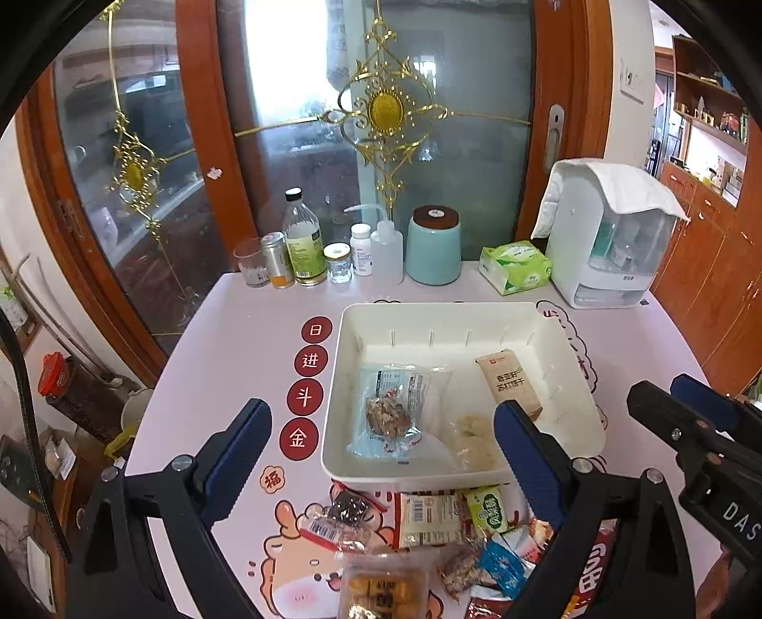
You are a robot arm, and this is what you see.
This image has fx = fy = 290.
What's farther from the viewpoint: the crumbly packet seen at 471,443 or the bottles seen at 305,248? Reply in plain English.
The bottles, by depth.
the bottles seen at 305,248 how wide
Reply in plain English.
Roughly 2.8 inches.
